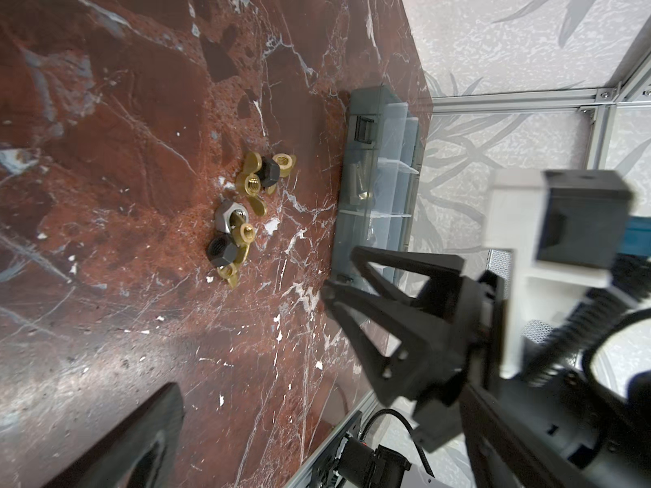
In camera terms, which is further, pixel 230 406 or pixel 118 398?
pixel 230 406

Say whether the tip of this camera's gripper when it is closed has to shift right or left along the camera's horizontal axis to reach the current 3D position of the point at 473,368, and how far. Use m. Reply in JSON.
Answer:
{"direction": "right", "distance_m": 0.073}

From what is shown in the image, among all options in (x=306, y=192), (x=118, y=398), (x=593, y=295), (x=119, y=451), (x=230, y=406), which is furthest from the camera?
(x=306, y=192)

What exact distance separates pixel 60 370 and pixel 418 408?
192 millimetres

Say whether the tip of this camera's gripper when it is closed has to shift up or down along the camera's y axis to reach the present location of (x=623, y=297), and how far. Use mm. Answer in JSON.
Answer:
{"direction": "up", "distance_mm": 30}

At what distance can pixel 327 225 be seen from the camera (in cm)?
36.2

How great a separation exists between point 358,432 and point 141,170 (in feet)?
2.204

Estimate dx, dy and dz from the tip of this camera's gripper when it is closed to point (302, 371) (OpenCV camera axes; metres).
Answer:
(-0.030, 0.111, 0.274)

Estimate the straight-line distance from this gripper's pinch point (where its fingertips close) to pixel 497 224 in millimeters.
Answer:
97

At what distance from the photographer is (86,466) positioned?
0.060 metres

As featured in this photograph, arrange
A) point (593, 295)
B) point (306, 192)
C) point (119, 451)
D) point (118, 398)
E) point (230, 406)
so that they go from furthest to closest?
point (306, 192), point (230, 406), point (118, 398), point (593, 295), point (119, 451)

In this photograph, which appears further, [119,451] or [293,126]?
[293,126]

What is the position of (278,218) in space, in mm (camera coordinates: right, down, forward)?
(-48, -24, 273)

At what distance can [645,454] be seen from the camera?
120 mm

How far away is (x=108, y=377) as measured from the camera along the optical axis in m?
0.163

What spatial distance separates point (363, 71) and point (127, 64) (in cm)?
30.4

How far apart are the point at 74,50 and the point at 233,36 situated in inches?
4.02

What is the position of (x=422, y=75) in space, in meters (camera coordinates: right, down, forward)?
(0.211, -0.345, 0.600)

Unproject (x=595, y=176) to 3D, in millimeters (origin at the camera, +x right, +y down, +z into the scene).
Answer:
(106, -25, 108)

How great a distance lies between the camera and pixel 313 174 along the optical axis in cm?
31.3

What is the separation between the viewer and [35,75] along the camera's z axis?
11.7 centimetres

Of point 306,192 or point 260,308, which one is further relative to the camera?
point 306,192

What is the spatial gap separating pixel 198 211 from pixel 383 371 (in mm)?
160

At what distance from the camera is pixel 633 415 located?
12.5 centimetres

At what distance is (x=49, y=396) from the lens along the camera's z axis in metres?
0.141

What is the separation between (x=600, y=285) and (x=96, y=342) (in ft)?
0.804

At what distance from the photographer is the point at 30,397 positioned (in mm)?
134
